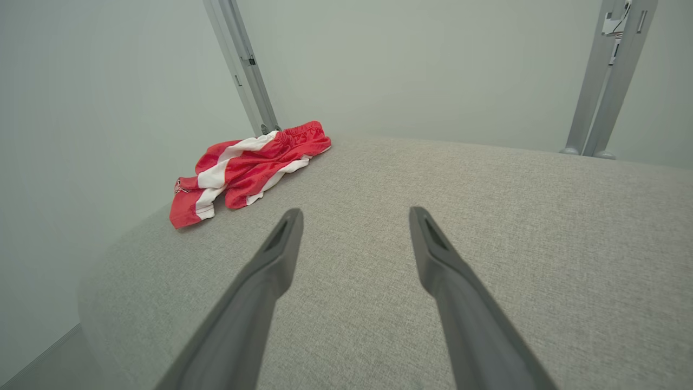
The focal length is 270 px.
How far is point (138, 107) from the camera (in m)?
0.683
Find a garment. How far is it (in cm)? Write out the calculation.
Position in the image: (241, 167)
Opposite edges: (175, 194), (331, 141)
Size in the image = √((331 − 175)² + (194 − 141)²) = 165 px
Actual size ≈ 26.2 cm
Distance = focal length × actual size ÷ size in the image = 270 × 26.2 ÷ 165 = 42.9 cm
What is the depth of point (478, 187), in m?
0.310
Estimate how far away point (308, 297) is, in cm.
24.0
